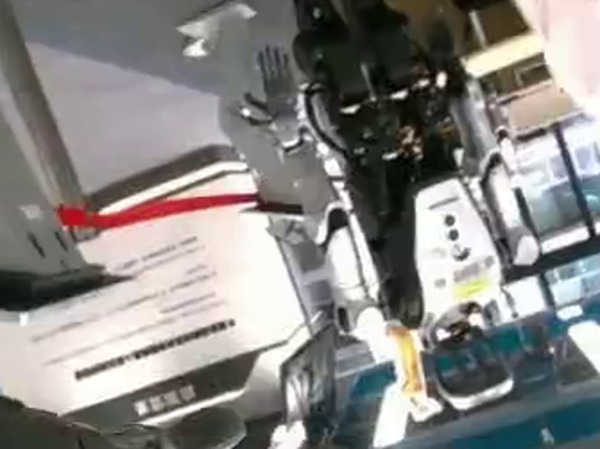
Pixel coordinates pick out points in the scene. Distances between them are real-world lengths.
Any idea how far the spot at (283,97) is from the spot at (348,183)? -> Around 0.31 meters, point to point.
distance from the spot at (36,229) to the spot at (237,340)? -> About 6.37 meters apart.
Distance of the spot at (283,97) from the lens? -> The spot at (283,97) sits about 2.17 meters away.
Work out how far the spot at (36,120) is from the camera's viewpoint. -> Roughly 1.99 meters from the viewpoint.
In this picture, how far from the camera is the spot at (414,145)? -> It's roughly 2.29 meters from the lens.
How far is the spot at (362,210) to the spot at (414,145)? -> roughly 0.25 meters
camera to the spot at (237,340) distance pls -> I'd estimate 7.70 meters.
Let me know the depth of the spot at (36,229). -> I'd estimate 1.44 meters.
